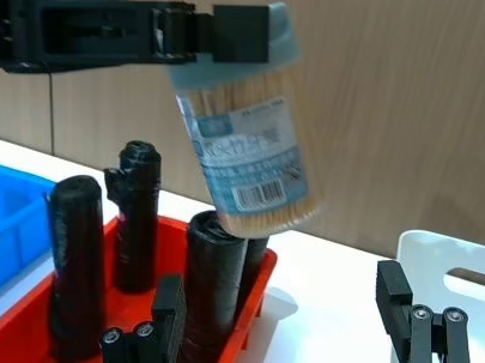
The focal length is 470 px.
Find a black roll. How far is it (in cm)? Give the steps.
Pixel: (76, 303)
Edges: (55, 270), (103, 270)
Size in the image = 103 - 55 = 48 px
Real size ~ 3.6 cm
Distance = focal length * real size / size in the image = 470 * 3.6 / 48 = 35.2 cm
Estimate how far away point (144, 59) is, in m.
0.135
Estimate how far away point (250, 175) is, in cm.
17.0
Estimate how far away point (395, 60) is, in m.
0.546
